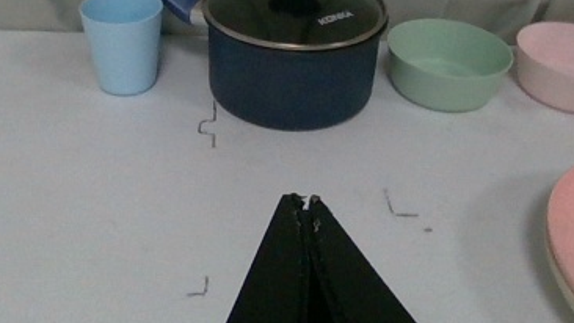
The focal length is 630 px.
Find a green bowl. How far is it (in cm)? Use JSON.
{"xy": [449, 82], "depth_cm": 57.1}
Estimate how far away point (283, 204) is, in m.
0.094
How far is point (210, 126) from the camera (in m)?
0.571
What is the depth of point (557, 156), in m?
0.540
